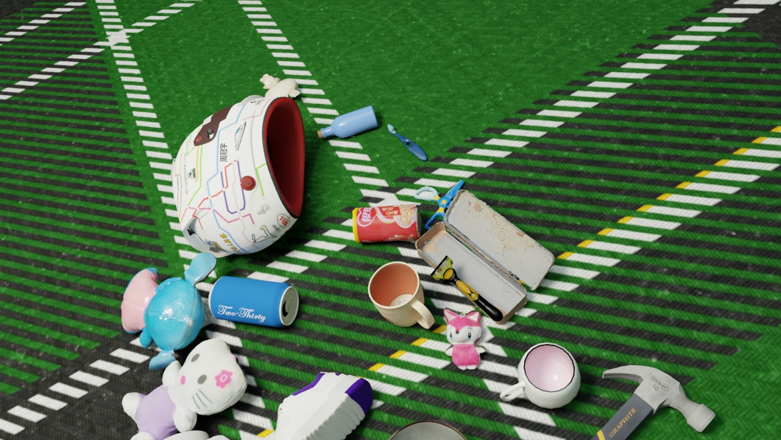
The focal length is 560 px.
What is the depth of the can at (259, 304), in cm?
100.5
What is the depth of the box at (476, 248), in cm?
96.6
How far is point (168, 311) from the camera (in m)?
0.969
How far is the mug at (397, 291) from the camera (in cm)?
92.4
